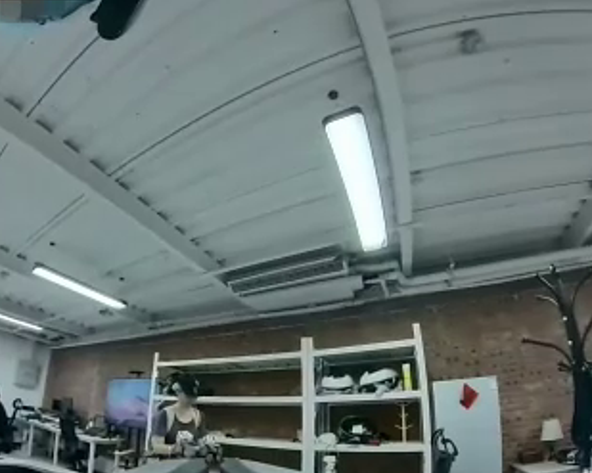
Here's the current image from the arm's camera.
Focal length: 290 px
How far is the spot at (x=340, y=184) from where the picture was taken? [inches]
93.5
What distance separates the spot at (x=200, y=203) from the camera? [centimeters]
242.2
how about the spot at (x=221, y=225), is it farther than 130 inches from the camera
no
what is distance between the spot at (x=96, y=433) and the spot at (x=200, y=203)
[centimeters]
402.9
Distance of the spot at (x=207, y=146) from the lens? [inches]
77.4
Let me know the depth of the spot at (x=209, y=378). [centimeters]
342.7
